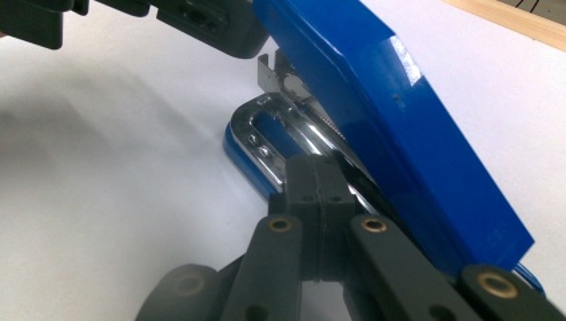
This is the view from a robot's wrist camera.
Q1. Give the depth of the blue lid at [394, 100] relative to the camera. In millimetres, please.
A1. ~78 mm.

Q2. I'm trying to figure out if the spot at [379, 78] or the spot at [537, 194] is closer to the camera. Which?
A2. The spot at [379, 78].

Q3. Taking depth into account, what's the distance between the spot at [266, 113] and the blue lid at [394, 100] in millimetres?
A3. ~63 mm.

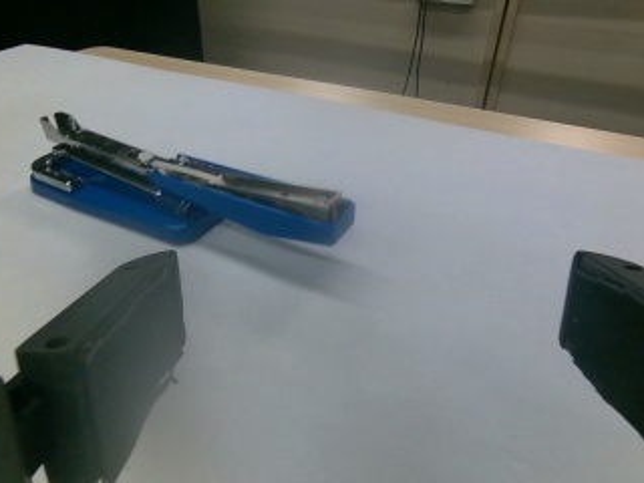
Q4. Give the depth of the stapler at [198, 192] relative to the camera. In millimetres, please.
A4. ~224 mm.

Q5. I'm trying to figure out if the spot at [612, 117] or the spot at [157, 447] is closer to the camera. Which?
A5. The spot at [157, 447].

Q6. Taking depth into account, what's the distance between the spot at [546, 359] and the stapler at [198, 192] in millimetres?
A6. ~177 mm.

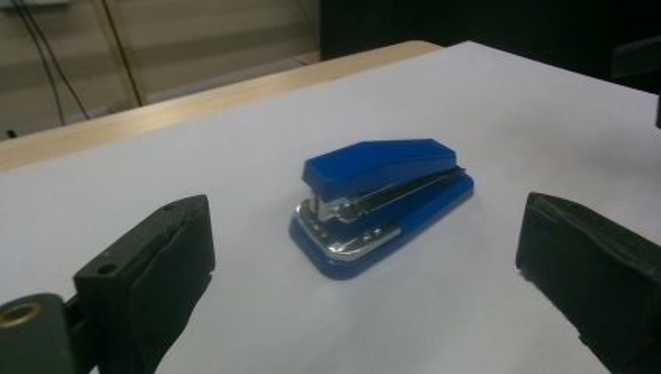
Q7. Give the depth of the stapler at [379, 203] relative to the camera. In millimetres, please.
A7. ~202 mm.

Q8. I'm trying to figure out if the spot at [323, 239] or the spot at [566, 106] is closer to the camera. Which?
A8. The spot at [323, 239].

Q9. Taking depth into account, what's the distance between the spot at [566, 106] and the stapler at [379, 203] in millimetres?
A9. ~304 mm.

